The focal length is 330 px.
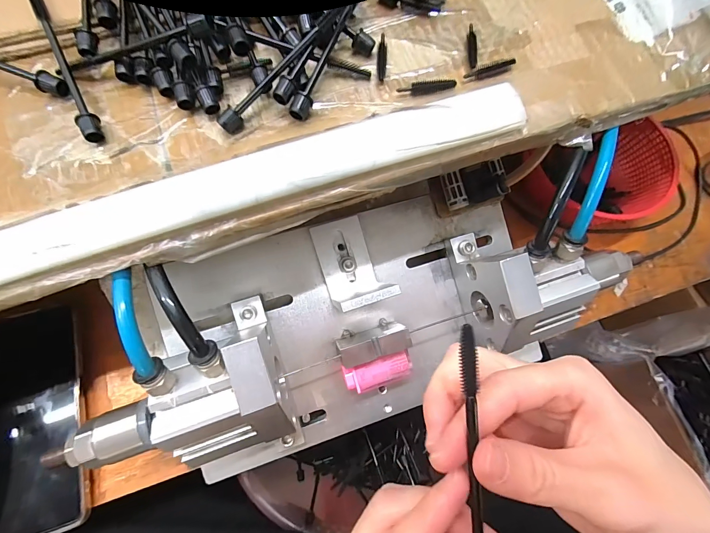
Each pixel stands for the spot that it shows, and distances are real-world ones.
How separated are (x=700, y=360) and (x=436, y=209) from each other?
90.2 centimetres

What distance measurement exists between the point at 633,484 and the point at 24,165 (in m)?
0.31

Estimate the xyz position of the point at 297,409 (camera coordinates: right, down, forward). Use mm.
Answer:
(-43, 105, 242)

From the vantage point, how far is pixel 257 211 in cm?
16.8

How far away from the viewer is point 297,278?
0.807ft

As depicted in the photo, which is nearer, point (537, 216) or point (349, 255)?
point (349, 255)

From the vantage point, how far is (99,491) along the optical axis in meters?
0.24

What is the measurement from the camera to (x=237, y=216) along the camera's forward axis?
0.17 metres

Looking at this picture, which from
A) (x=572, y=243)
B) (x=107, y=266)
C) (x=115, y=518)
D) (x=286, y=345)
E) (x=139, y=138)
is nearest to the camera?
(x=107, y=266)

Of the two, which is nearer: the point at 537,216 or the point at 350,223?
the point at 350,223

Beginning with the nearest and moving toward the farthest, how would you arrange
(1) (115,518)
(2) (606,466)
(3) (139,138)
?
(2) (606,466)
(3) (139,138)
(1) (115,518)

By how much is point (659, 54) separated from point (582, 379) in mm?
213

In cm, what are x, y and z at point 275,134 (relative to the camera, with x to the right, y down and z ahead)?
(-4.4, -7.2, 18.1)

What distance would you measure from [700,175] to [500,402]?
409 millimetres

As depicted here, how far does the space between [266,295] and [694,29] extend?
1.106 feet

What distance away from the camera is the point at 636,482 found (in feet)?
0.40

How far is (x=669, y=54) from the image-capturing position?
20.6 cm

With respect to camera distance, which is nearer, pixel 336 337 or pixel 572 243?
pixel 572 243

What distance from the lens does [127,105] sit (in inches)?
7.32

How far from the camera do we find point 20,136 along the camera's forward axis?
7.06 inches

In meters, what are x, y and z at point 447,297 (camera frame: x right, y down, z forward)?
(0.074, 0.025, 0.264)

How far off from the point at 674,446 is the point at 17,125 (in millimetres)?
860

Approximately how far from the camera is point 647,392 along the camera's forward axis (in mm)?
550
